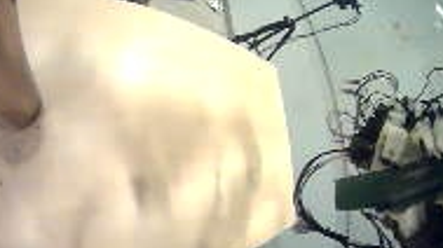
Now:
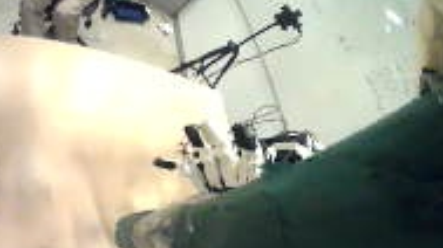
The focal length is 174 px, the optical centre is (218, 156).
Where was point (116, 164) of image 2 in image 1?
[173, 123]
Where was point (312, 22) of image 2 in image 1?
[368, 5]
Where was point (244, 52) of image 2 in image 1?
[299, 29]
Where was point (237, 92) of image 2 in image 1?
[292, 68]
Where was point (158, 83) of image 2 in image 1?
[221, 47]
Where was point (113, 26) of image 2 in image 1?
[163, 1]
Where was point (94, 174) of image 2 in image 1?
[151, 130]
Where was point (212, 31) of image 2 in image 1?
[263, 9]
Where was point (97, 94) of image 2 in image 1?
[157, 53]
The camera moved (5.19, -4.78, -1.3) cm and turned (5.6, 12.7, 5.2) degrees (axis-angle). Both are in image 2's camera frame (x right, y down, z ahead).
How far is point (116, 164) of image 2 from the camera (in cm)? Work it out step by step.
Same point in image 1: (173, 123)
Lens distortion: too large to triangulate
Estimated depth ≈ 40.2 cm
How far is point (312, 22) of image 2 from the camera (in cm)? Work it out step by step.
Same point in image 1: (368, 5)
Lens distortion: too large to triangulate
Estimated depth ≈ 95.4 cm
